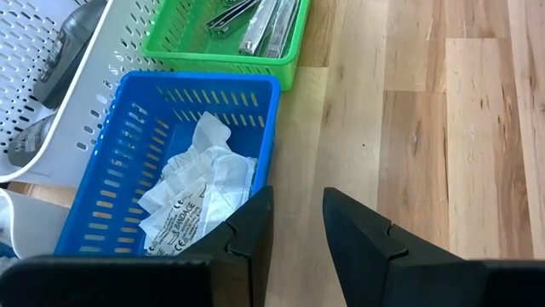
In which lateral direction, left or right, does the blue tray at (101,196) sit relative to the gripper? left
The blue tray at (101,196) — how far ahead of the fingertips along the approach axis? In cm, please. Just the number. 5.9
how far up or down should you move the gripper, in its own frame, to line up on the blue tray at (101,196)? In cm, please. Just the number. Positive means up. -2.9
